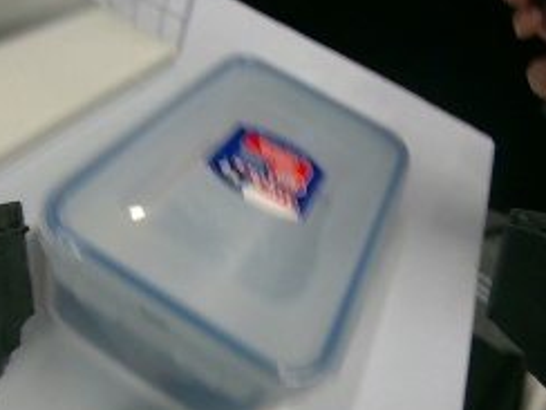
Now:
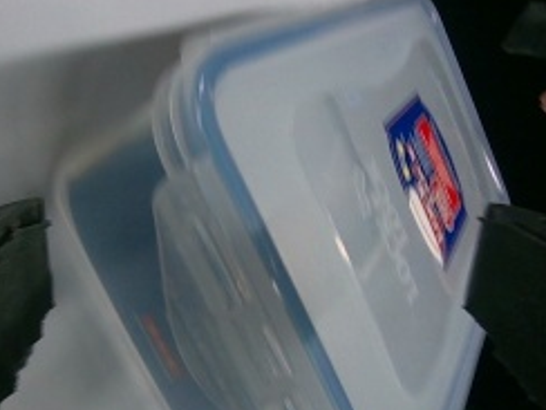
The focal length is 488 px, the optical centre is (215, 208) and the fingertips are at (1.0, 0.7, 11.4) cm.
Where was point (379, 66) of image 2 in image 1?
[198, 126]
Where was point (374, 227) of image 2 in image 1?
[215, 231]
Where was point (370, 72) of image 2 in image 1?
[190, 136]
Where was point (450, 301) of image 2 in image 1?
[315, 239]
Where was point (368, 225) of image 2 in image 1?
[209, 232]
